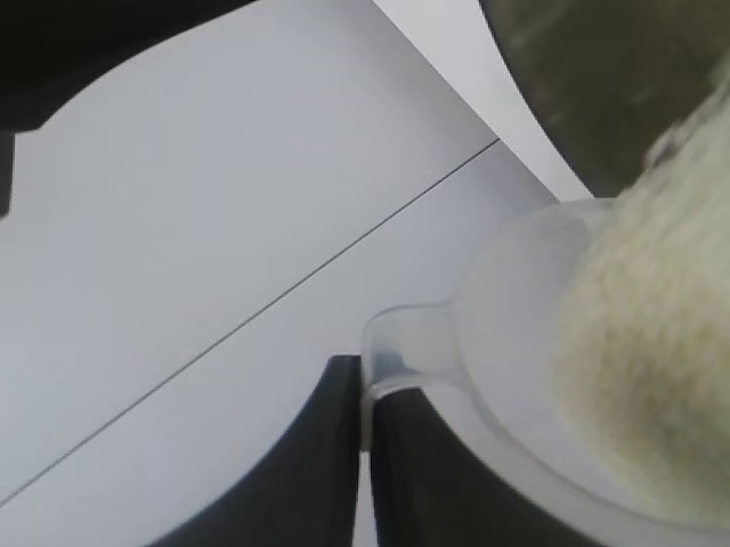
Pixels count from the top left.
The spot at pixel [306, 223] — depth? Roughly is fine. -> 51cm
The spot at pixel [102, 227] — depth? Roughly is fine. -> 51cm
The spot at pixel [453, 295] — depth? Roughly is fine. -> 48cm
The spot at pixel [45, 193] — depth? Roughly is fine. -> 52cm
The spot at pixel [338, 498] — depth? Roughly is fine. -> 7cm
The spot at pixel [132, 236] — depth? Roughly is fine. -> 51cm
